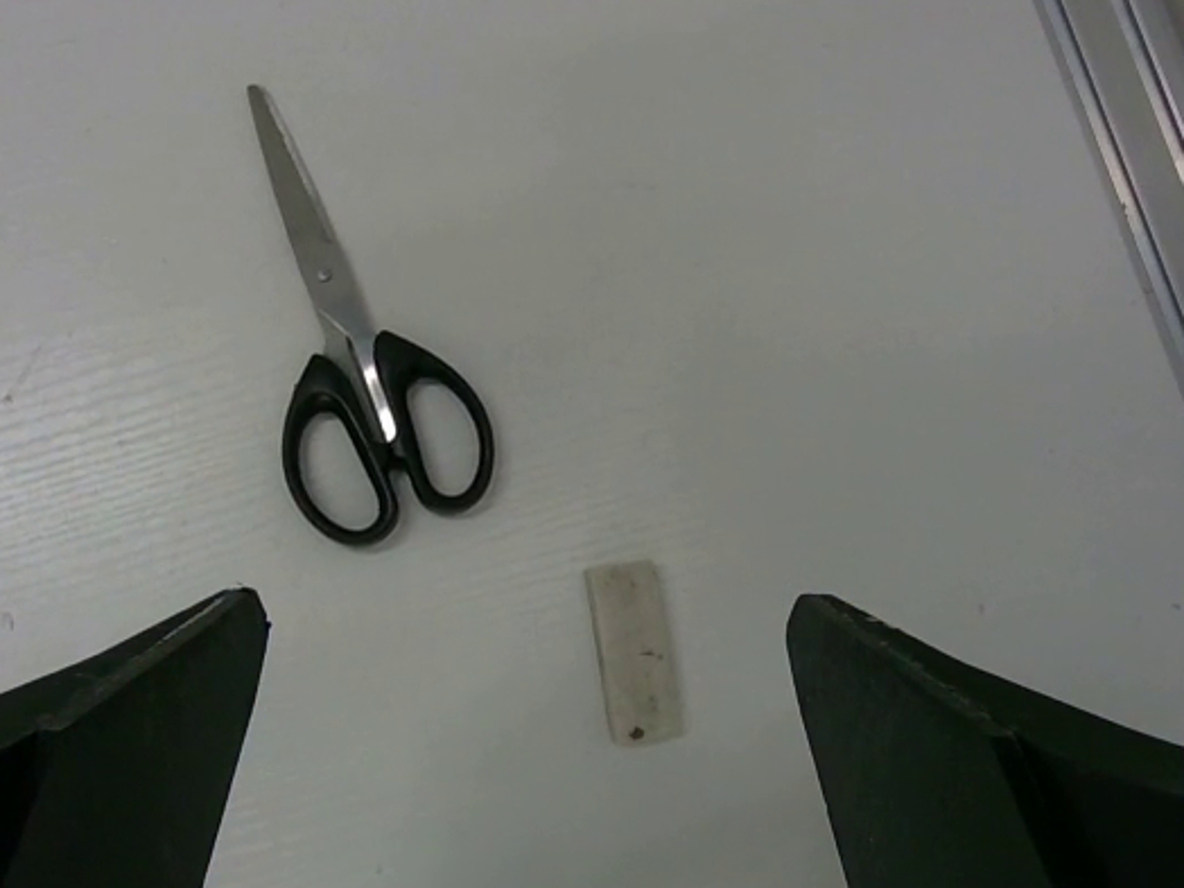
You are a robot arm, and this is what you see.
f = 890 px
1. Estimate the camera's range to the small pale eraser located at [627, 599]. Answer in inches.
10.6 inches, roughly.
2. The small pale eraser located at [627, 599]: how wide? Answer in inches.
About 0.8 inches across.
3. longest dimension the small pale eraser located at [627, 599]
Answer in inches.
close to 2.1 inches
